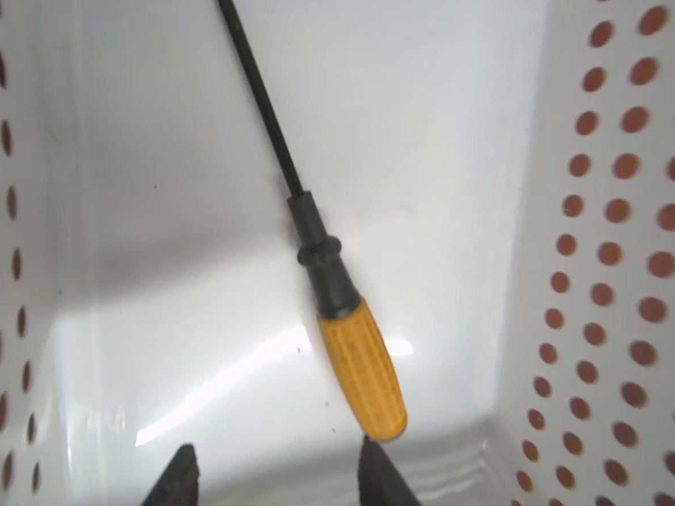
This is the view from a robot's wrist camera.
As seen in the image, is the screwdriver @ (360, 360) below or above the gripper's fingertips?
In the image, the screwdriver @ (360, 360) is above the gripper's fingertips.

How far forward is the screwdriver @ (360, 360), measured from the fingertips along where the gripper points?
4.5 cm more.

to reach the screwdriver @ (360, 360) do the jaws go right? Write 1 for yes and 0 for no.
1

